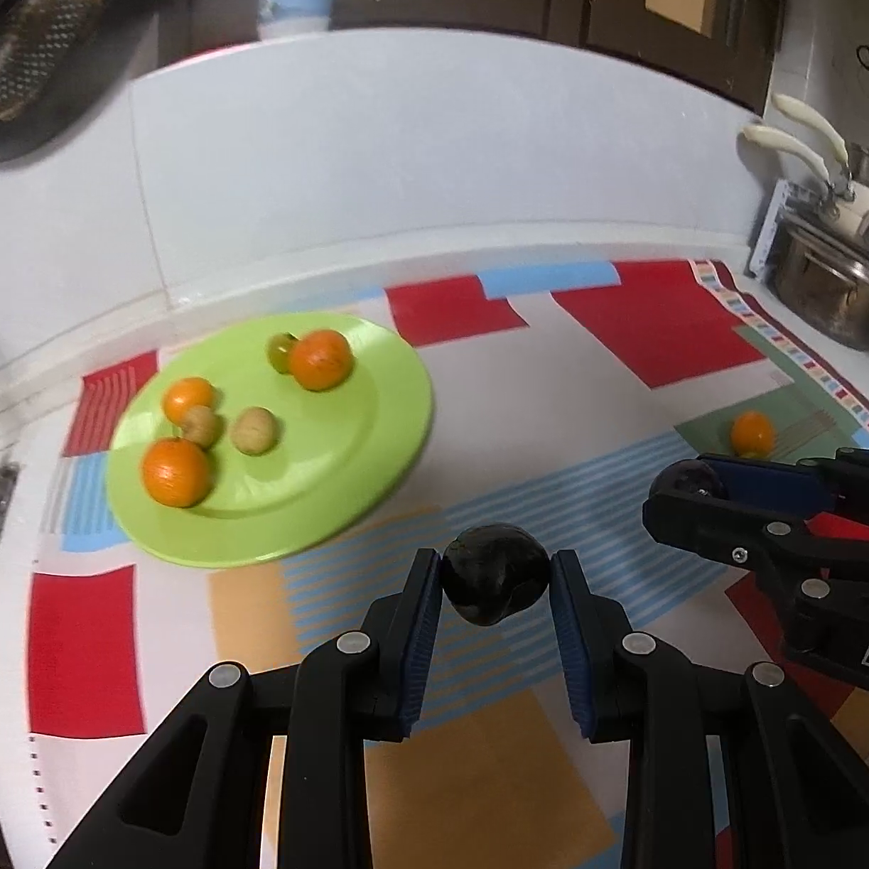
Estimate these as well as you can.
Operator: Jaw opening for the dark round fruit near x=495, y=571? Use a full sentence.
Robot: Measured across, the dark round fruit near x=495, y=571 comes to 1.2in.
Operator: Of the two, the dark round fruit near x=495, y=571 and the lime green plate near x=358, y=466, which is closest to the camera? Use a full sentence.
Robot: Out of the dark round fruit near x=495, y=571 and the lime green plate near x=358, y=466, closest to the camera is the dark round fruit.
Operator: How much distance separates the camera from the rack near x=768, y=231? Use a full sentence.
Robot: The camera sees the rack near x=768, y=231 at a depth of 18.1in.
